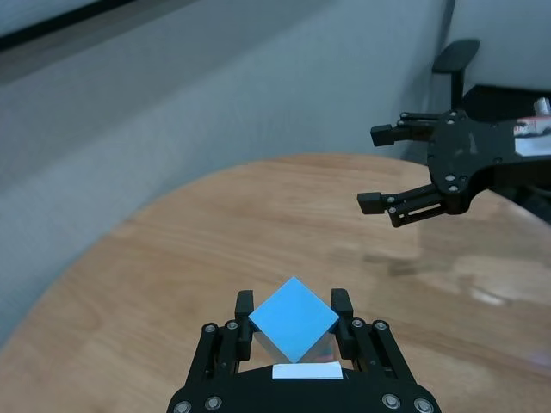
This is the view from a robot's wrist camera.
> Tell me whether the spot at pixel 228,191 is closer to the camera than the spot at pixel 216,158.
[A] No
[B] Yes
[B]
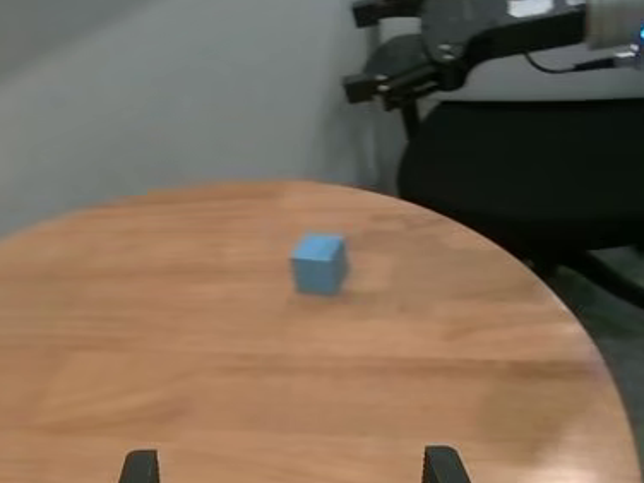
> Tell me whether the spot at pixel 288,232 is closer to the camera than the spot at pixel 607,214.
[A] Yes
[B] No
[A]
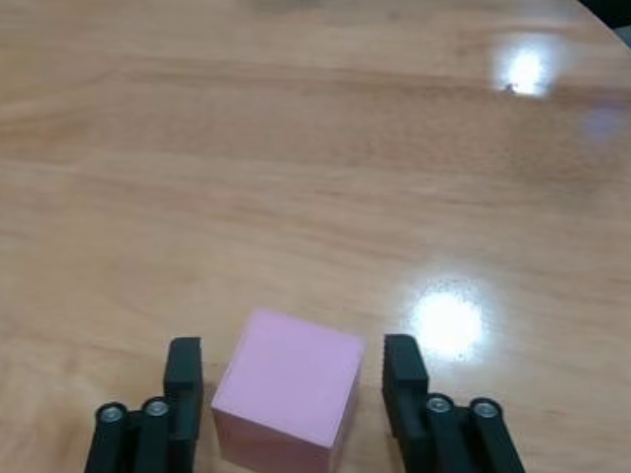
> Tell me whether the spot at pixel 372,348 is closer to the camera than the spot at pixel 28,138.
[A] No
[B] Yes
[B]
